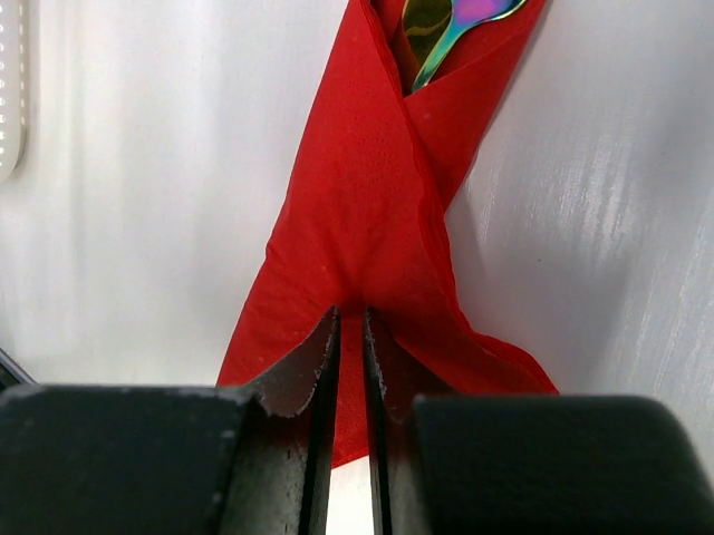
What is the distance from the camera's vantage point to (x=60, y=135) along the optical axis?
280mm

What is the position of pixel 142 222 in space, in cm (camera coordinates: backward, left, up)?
(-23.5, 11.7, 2.4)

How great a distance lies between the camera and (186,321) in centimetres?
22.1

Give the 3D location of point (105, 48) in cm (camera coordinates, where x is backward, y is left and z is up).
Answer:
(-23.7, 13.9, 12.0)

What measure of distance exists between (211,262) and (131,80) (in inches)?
4.34

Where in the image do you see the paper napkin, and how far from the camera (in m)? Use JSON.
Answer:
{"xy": [368, 223], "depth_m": 0.137}

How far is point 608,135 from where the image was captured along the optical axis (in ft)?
0.35

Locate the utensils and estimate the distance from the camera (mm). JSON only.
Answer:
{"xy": [428, 25], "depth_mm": 121}

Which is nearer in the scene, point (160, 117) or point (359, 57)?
point (359, 57)

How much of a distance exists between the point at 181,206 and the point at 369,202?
0.391 ft

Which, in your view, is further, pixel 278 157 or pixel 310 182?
pixel 278 157

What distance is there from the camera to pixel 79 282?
288mm

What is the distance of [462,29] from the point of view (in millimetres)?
116

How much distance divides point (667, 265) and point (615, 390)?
0.112 ft

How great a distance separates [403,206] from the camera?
0.424 feet

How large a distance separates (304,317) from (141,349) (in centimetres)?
14.4

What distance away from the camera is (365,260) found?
13.9 cm

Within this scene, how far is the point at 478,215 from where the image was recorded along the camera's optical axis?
0.13 metres

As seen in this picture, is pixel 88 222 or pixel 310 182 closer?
pixel 310 182
